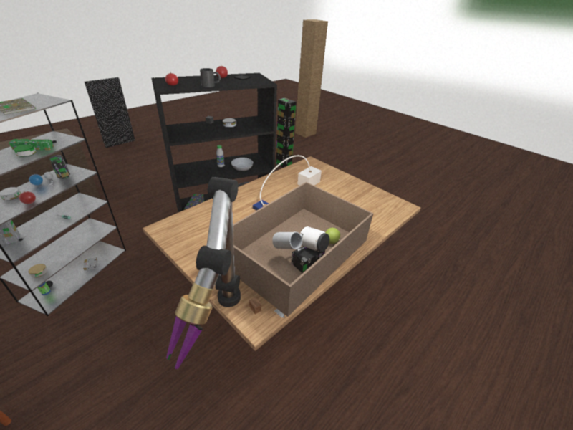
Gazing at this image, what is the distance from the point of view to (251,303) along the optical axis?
115.8 cm

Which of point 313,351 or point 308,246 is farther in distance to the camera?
point 313,351

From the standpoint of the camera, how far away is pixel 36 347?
5.552ft

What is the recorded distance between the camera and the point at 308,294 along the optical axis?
48.34 inches

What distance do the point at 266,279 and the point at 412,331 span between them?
1219 mm

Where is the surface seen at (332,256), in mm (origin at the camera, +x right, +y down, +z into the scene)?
(188, 168, 1256)

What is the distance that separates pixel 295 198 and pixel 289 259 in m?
0.355

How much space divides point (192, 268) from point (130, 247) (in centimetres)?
127.8

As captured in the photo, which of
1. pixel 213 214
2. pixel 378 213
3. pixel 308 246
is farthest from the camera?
pixel 378 213

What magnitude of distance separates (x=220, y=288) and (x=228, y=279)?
0.050 meters

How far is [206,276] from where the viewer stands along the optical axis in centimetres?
79.4

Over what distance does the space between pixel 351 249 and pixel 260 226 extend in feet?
1.438

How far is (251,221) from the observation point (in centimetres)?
139.9

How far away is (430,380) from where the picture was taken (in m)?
1.654

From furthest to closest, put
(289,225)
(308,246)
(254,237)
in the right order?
(289,225)
(254,237)
(308,246)

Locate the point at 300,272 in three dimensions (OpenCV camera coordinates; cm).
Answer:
(6.1, 25.1, 134.1)

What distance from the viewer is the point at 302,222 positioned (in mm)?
1626

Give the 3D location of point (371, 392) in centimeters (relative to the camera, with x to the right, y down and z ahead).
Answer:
(43.7, 91.3, 158.9)

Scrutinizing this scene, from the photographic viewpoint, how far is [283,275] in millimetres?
1323

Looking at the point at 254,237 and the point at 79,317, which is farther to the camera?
the point at 79,317

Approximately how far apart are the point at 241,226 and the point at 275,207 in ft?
0.721

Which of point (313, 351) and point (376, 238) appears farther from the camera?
point (313, 351)

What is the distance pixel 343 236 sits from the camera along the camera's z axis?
5.095ft
